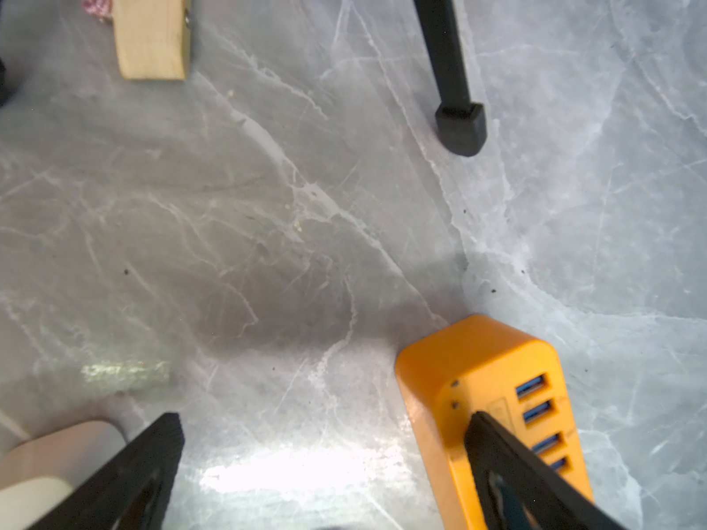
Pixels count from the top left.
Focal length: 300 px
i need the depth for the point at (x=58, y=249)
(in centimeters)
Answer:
9.2cm
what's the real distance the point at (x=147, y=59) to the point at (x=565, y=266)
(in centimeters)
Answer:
18.3cm
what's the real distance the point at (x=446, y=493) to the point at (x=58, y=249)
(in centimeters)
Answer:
16.3cm
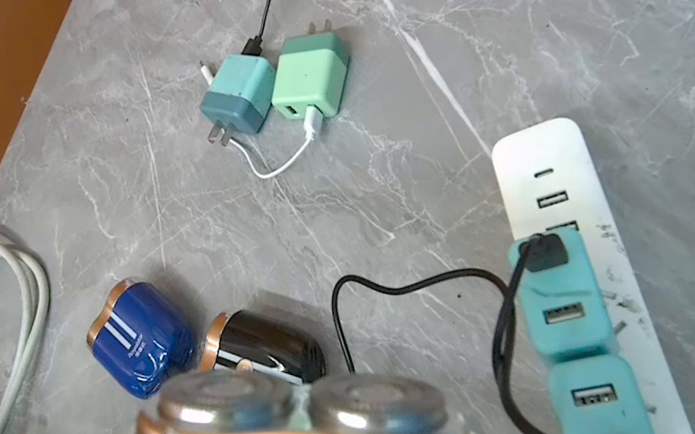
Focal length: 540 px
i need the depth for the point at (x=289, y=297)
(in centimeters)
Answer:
32.4cm
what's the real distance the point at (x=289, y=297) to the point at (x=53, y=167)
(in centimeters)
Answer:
29.1cm
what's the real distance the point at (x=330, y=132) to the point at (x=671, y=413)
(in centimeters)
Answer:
22.6cm
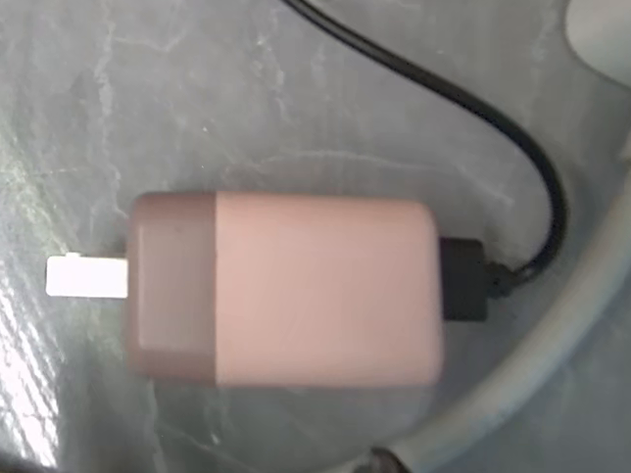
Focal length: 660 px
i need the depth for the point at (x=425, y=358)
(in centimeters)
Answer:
10.9cm
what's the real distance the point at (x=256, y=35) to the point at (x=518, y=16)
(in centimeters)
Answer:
5.3cm
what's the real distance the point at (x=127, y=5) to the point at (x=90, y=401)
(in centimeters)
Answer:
8.0cm
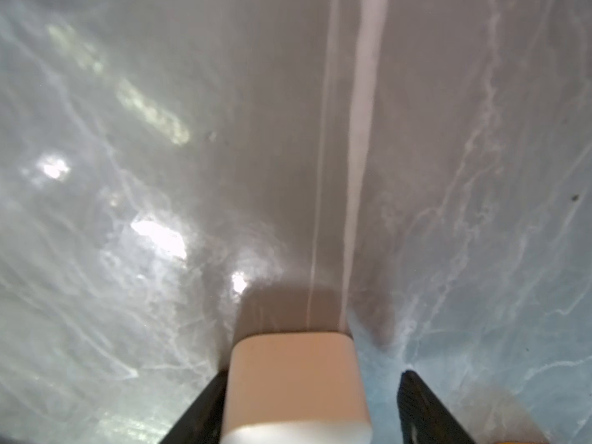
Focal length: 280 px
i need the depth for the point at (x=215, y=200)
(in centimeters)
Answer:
6.6cm
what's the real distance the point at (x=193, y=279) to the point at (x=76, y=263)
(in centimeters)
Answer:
2.7cm
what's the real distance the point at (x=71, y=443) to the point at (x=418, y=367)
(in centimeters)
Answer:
13.1cm
